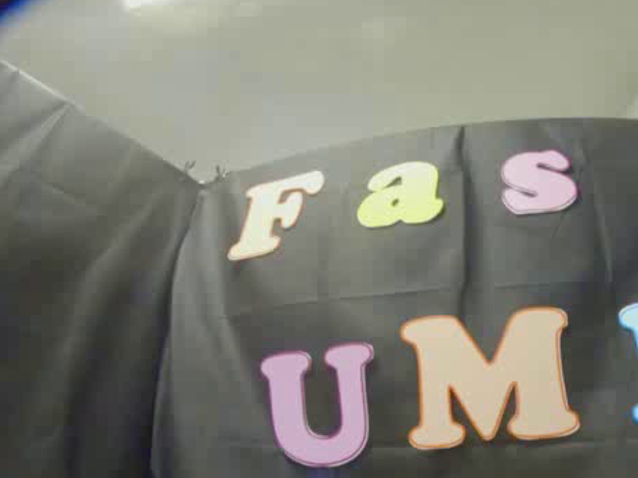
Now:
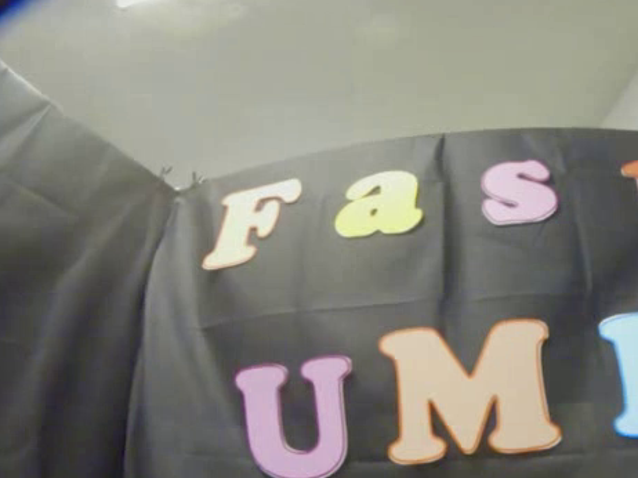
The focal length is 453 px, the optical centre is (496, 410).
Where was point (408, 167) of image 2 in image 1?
[428, 158]
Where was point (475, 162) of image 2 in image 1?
[495, 152]
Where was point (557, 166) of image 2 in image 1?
[576, 156]
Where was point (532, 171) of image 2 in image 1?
[552, 162]
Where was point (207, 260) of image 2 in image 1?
[232, 251]
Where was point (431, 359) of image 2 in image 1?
[452, 347]
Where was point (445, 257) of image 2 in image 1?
[466, 246]
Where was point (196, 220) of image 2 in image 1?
[221, 212]
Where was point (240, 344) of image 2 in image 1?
[265, 332]
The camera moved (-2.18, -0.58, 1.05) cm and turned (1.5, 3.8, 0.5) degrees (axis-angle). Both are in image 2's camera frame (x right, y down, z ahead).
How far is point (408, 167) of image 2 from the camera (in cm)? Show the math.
In image 1: (428, 158)
Lens distortion: too large to triangulate
Depth ≈ 107.2 cm
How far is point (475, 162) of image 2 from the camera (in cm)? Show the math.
In image 1: (495, 152)
Lens distortion: too large to triangulate
Depth ≈ 107.0 cm
